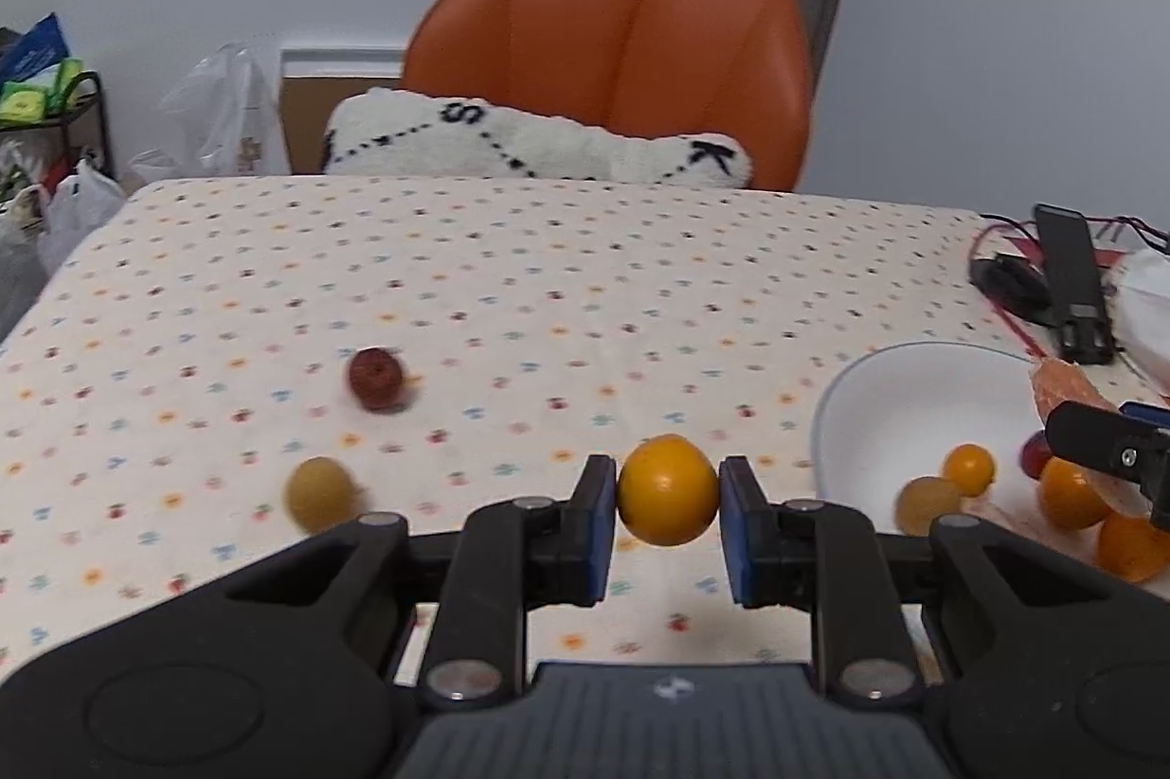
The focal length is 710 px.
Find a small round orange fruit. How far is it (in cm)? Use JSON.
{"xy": [666, 486], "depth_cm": 14.4}
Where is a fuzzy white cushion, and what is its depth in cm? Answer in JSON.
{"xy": [387, 132], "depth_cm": 70.3}
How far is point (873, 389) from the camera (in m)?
0.31
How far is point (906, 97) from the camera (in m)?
1.48
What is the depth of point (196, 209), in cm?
38.7
